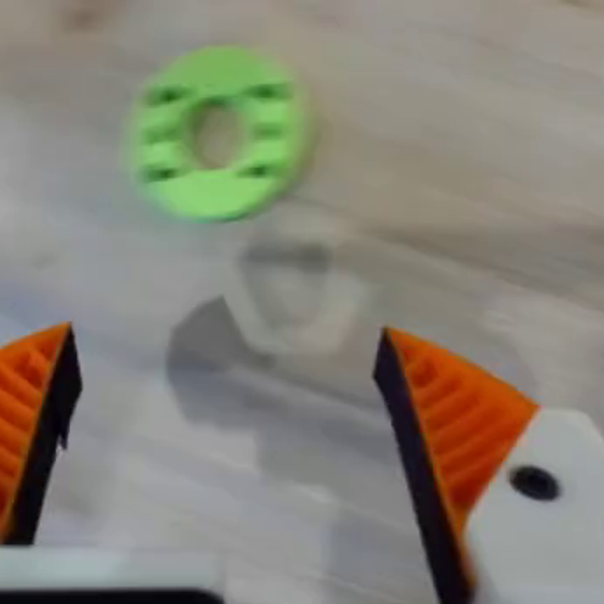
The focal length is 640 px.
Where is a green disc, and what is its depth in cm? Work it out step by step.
Location: (222, 75)
Edges: (130, 133), (306, 133)
Span in the image = 306 - 130 = 176 px
Physical span ≈ 9.2 cm
Distance from the camera = focal length * physical span / span in the image = 640 * 9.2 / 176 = 33.5 cm
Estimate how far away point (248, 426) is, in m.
0.360
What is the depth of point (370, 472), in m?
0.352
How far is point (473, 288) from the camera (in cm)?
33.7
